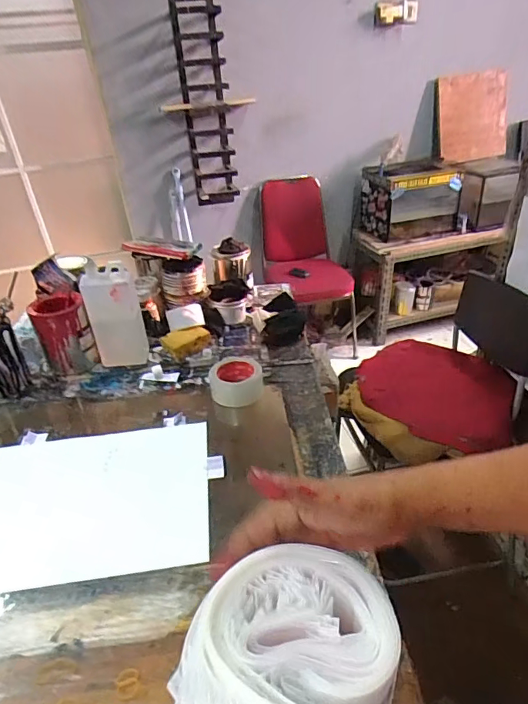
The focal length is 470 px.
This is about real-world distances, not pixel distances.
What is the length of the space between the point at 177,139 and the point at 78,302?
159.0 cm

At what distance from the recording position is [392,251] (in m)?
2.510

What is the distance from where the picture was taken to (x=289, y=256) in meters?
2.730

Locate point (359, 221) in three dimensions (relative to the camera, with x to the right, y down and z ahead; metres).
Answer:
(0.544, -0.734, 2.689)

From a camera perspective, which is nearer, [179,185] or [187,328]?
[187,328]

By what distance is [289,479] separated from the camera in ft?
1.068

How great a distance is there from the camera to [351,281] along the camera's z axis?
7.683ft

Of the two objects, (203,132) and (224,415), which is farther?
(203,132)

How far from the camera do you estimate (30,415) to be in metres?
0.967

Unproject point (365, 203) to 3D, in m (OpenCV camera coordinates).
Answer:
(0.559, -0.806, 2.602)

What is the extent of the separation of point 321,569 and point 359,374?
3.359 feet

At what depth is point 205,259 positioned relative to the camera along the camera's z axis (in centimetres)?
122.9

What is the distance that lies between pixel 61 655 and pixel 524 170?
49.13 inches

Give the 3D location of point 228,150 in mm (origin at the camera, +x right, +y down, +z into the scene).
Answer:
(-172, -979, 2370)

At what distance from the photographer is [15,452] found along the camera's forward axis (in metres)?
0.847

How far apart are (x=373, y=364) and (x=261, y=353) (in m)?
0.436

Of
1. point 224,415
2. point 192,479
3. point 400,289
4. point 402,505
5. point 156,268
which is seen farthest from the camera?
point 400,289

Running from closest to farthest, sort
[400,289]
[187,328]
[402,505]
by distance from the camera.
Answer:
[402,505] < [187,328] < [400,289]

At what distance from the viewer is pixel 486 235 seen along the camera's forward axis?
2.568 meters

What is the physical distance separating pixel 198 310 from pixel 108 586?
0.647 metres

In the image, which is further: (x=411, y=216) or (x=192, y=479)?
(x=411, y=216)

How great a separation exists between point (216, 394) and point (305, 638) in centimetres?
67.2

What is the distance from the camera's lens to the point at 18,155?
2378 mm
